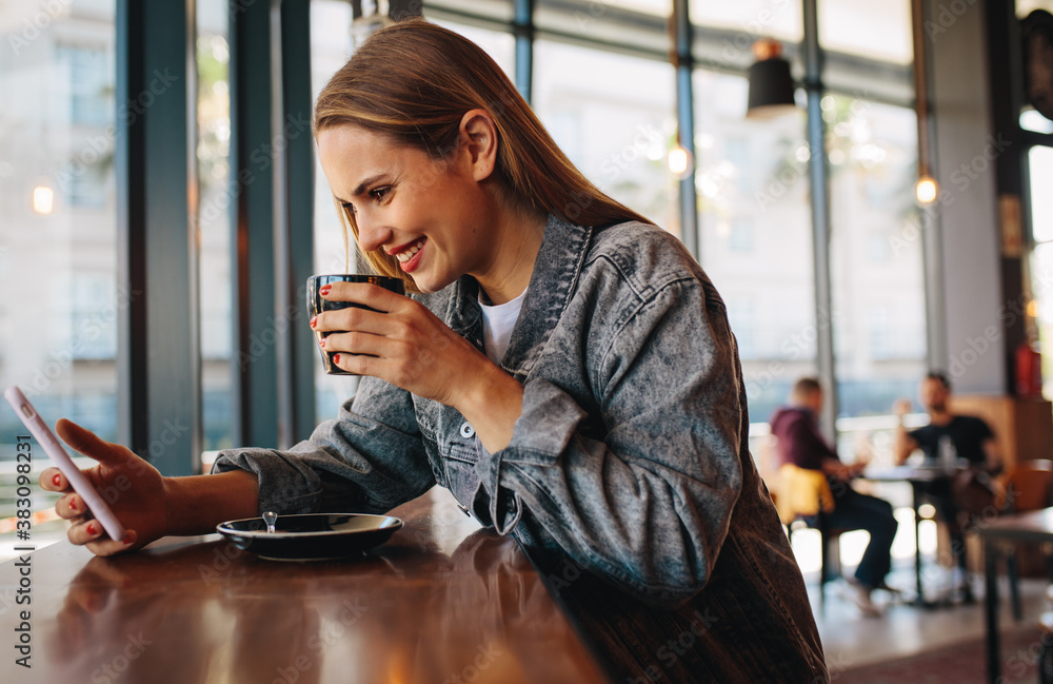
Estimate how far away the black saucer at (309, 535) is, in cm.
81.6
